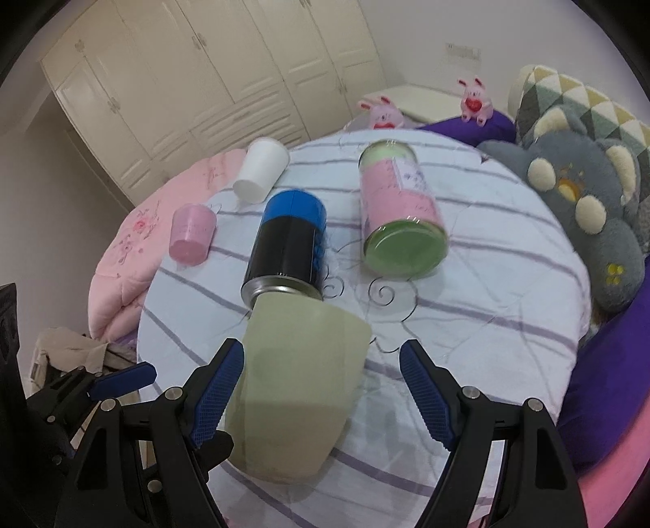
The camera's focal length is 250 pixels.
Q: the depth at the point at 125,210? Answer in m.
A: 2.558 m from the camera.
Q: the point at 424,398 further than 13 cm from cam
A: No
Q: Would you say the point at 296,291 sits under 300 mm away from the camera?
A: Yes
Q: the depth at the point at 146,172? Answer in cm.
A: The depth is 151.9 cm.
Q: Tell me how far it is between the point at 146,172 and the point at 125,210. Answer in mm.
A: Best guess: 1635 mm.
